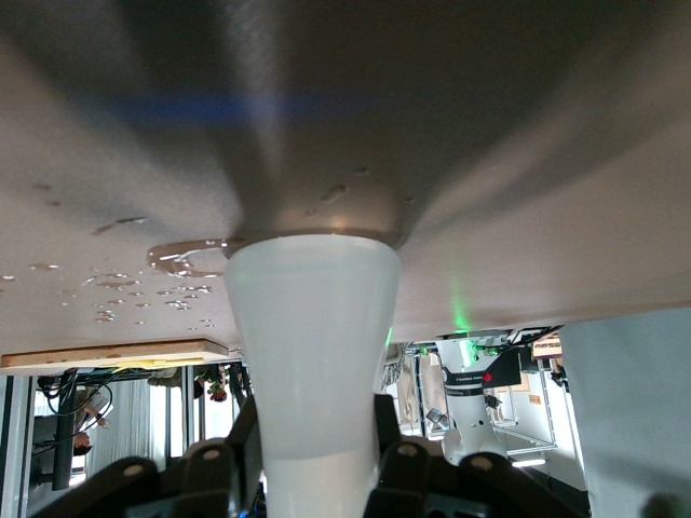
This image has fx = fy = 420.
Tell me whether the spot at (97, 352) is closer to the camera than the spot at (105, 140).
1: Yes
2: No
2
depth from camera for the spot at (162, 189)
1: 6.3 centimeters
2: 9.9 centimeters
2
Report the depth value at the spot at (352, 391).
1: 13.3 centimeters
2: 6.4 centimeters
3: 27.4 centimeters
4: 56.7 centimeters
1
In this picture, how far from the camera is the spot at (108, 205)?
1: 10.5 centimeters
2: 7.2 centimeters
1
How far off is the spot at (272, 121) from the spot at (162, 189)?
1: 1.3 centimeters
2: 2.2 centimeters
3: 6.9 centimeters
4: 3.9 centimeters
4
